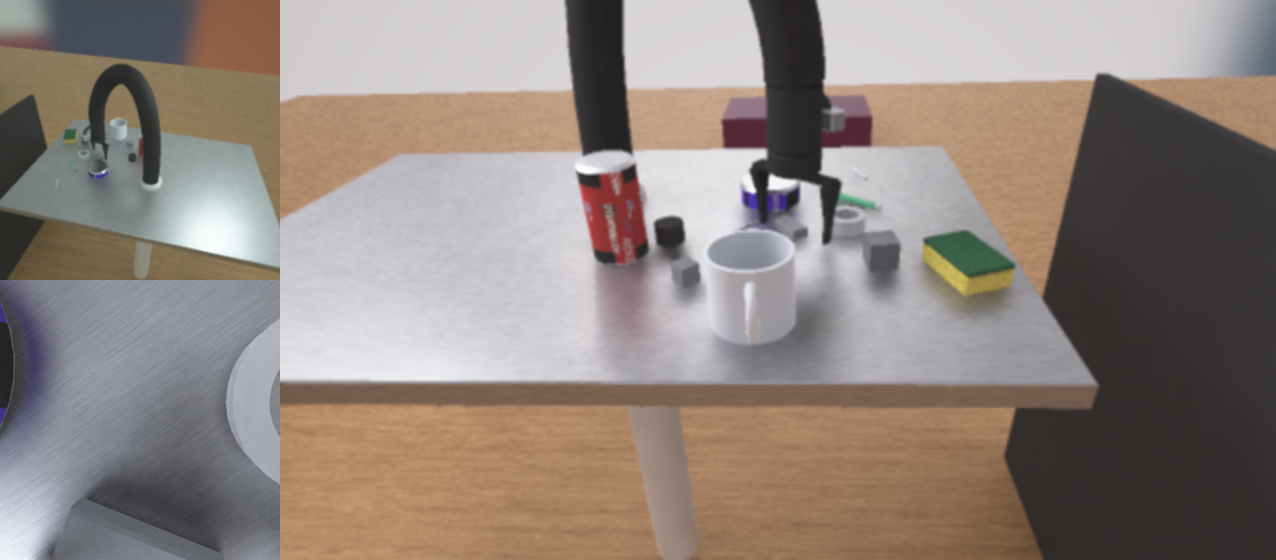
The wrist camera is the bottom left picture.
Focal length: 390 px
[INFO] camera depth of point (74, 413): 126 millimeters.
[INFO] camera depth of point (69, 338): 125 millimeters.
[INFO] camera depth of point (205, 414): 121 millimeters.
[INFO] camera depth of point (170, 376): 122 millimeters.
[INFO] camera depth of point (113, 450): 126 millimeters.
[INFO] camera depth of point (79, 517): 114 millimeters.
